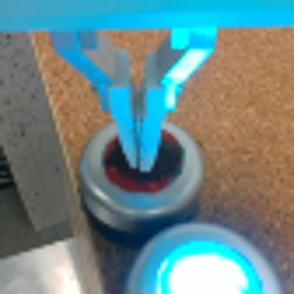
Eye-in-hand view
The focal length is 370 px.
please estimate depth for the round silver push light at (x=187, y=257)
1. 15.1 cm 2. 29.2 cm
1. 15.1 cm
